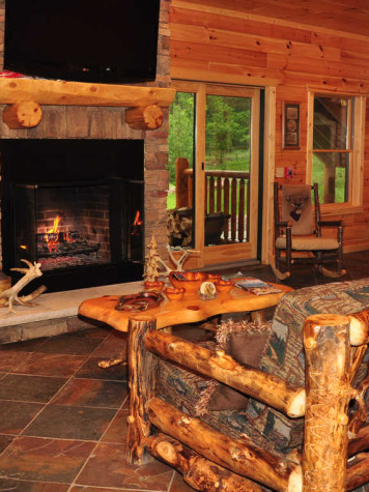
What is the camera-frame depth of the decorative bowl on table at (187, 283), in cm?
402.7
